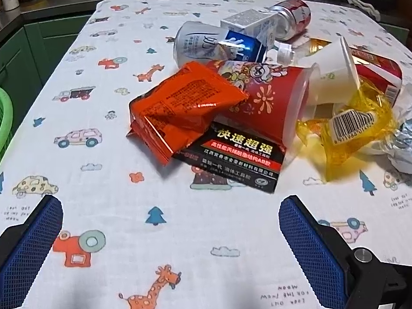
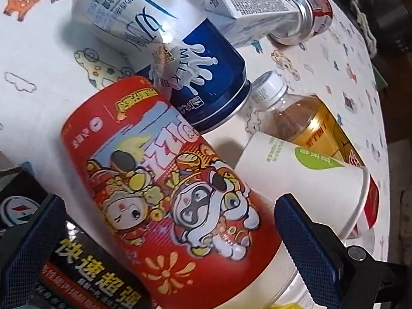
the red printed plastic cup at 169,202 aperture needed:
59 mm
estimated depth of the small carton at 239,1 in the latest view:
168 mm
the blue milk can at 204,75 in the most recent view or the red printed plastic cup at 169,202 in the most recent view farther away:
the blue milk can
